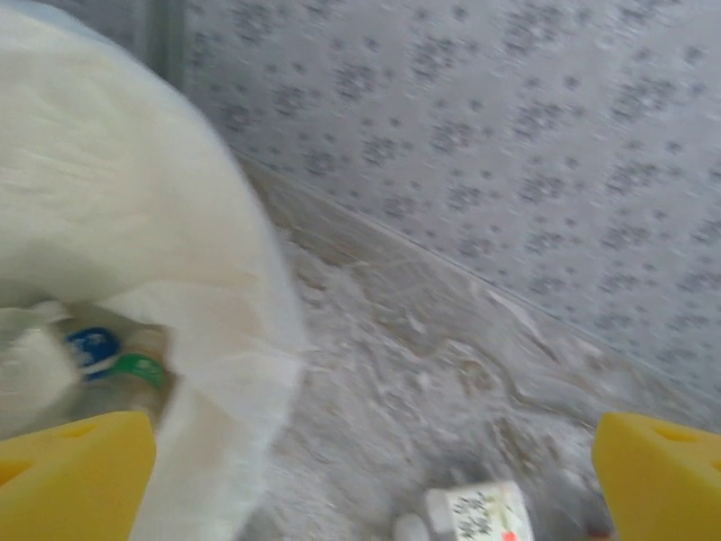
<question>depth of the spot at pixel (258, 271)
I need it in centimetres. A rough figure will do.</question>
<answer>17 centimetres</answer>
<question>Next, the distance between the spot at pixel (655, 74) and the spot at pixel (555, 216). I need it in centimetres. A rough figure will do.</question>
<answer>18 centimetres</answer>
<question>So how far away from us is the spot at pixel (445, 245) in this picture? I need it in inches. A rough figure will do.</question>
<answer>24 inches</answer>
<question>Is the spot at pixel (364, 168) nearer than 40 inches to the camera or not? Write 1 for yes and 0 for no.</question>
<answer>1</answer>
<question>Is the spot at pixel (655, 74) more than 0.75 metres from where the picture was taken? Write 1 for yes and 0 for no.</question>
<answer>0</answer>
